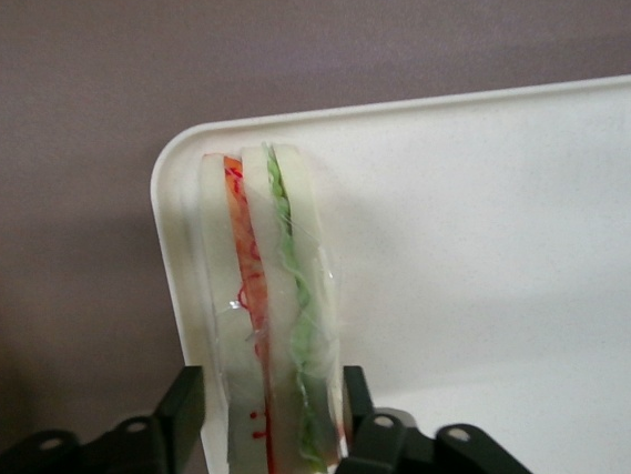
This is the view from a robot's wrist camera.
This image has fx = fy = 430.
<question>Depth estimate for the surface at column 462, row 434, please. [cm]</question>
<answer>10.5</answer>
<question>Straight-line distance, the cream tray at column 499, row 248 to the surface at column 213, row 66 in cm?</question>
<answer>17.0</answer>
